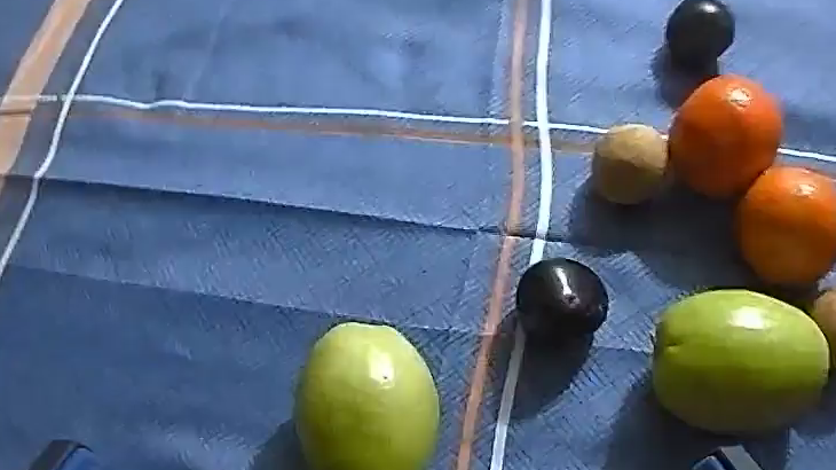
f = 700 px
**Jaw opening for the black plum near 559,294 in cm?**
2.6

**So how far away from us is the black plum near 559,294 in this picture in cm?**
18.9

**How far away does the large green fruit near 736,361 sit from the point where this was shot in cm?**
15.7

